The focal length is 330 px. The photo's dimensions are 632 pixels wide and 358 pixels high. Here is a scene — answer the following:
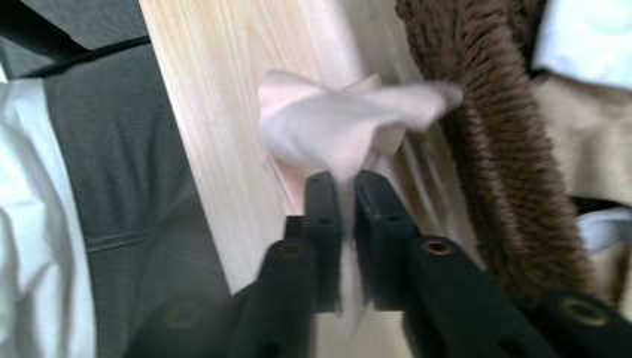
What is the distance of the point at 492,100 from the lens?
0.10 metres

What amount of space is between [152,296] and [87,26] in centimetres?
101.9

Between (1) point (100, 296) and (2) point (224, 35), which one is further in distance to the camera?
(1) point (100, 296)

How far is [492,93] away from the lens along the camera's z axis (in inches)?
3.98

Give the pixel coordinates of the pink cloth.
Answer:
[336,124]

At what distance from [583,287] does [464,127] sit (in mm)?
61

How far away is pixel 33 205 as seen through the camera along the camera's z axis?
0.954ft

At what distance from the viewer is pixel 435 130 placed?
20.0cm

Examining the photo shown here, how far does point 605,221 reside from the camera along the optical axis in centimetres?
16.7

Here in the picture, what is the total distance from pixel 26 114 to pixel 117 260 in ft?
0.55

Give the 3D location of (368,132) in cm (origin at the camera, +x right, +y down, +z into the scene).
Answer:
(1.8, -1.6, 10.9)

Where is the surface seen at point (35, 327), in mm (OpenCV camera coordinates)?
(-254, 135, 292)

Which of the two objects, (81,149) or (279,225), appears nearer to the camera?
(279,225)

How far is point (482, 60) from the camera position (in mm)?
100

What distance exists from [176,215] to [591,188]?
14.08 inches

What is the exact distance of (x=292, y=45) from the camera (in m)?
0.21

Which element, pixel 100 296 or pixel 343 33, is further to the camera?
pixel 100 296

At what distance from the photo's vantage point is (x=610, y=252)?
0.16 meters
